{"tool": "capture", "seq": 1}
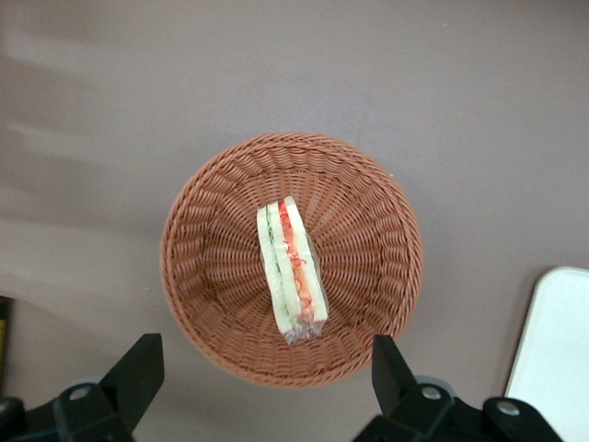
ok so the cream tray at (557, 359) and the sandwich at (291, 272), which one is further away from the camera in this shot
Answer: The cream tray.
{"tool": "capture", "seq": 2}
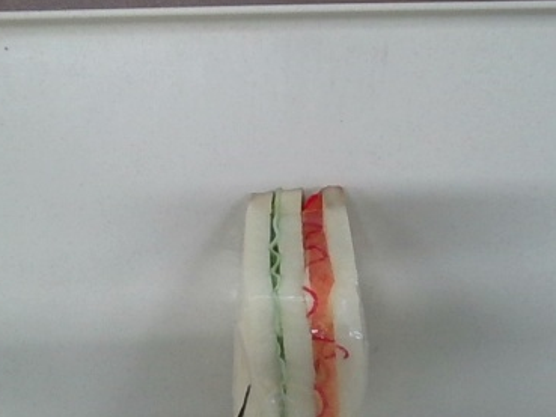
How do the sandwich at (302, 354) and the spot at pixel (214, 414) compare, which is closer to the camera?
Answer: The sandwich at (302, 354).
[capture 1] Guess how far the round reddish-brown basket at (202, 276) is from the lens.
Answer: About 0.442 meters.
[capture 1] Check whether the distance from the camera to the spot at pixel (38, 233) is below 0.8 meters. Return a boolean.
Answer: True
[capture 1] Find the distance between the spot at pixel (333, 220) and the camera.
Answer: About 0.427 meters.
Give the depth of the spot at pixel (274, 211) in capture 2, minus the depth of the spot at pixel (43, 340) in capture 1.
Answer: -0.195 meters.
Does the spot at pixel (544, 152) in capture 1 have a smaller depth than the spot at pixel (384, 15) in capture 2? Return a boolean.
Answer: False
